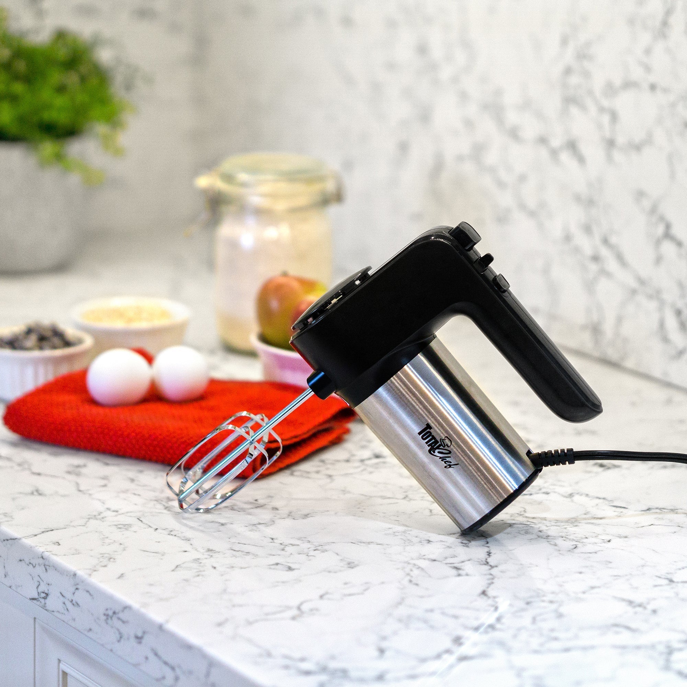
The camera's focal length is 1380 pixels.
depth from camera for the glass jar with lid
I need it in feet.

Close to 4.2 feet.

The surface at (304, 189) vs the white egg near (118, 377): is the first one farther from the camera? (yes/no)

yes

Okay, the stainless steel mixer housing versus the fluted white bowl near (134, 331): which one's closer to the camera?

The stainless steel mixer housing, it seems.

